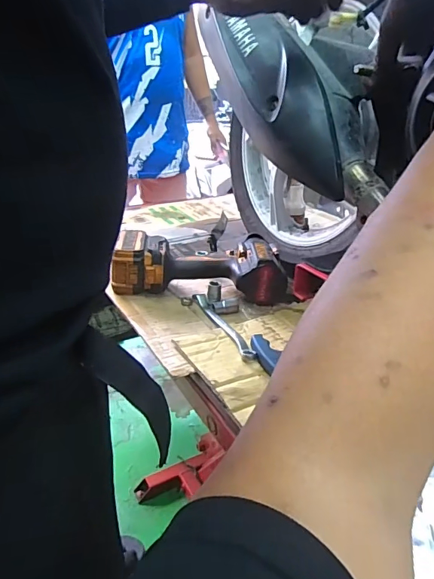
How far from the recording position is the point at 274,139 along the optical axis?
0.47 metres

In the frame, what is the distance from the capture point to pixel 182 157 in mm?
1616

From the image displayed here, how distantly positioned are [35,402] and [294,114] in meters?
0.38

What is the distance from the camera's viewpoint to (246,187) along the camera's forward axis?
2.876 ft

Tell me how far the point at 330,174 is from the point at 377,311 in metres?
0.28

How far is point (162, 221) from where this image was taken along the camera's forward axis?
106.0 centimetres

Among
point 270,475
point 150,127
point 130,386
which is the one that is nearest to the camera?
point 270,475

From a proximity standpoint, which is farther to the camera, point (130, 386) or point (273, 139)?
point (273, 139)

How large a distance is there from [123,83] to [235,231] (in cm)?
72.0

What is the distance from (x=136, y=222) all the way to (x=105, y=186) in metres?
0.78

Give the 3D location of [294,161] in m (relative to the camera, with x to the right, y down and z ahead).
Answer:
(0.083, -0.139, 0.466)

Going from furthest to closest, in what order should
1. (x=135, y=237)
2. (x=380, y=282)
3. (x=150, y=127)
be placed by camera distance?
(x=150, y=127)
(x=135, y=237)
(x=380, y=282)

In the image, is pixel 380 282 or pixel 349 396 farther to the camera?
pixel 380 282

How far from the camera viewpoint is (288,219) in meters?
0.79

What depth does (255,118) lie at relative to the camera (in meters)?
0.49

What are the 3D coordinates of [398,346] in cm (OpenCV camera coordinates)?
(7.7, 2.4, 18.9)

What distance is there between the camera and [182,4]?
0.44 metres

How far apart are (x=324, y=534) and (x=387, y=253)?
13.0cm

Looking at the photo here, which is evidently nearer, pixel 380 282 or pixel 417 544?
pixel 380 282

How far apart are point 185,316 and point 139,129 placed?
3.368 ft

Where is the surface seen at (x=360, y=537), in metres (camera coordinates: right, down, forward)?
(0.050, 0.087, 0.159)

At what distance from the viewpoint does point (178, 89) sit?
1.47 m

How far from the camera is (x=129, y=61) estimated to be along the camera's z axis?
133.4cm
